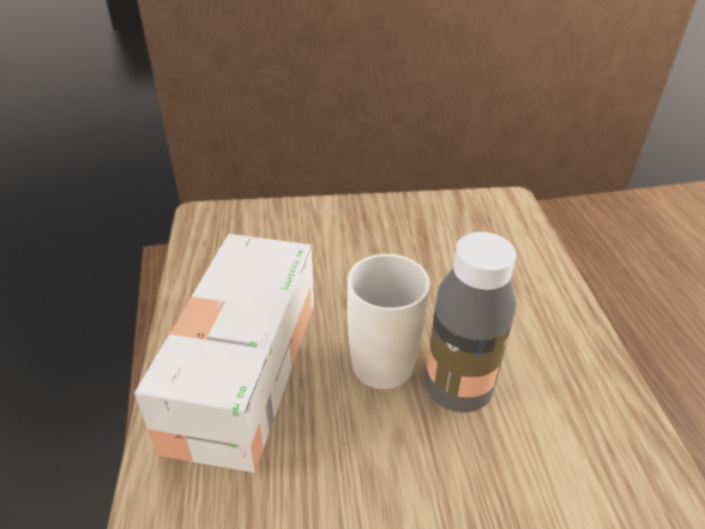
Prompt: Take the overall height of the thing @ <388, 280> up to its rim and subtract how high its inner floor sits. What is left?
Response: 6.8 cm

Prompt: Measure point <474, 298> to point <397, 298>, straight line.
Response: 7.7 cm

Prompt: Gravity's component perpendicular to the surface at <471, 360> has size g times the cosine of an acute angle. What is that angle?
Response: 90°

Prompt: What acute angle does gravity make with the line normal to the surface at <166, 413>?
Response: 90°

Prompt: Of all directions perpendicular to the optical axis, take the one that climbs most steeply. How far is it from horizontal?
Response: 49°

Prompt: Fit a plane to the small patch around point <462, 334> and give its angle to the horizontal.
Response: 89°

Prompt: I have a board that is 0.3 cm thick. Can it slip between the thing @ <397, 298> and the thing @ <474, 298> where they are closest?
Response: yes

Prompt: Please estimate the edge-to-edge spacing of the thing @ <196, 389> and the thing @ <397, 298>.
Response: 3.3 cm

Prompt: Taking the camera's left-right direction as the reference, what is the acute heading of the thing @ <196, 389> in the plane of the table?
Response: 79°

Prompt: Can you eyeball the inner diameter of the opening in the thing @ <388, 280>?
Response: 4.3 cm

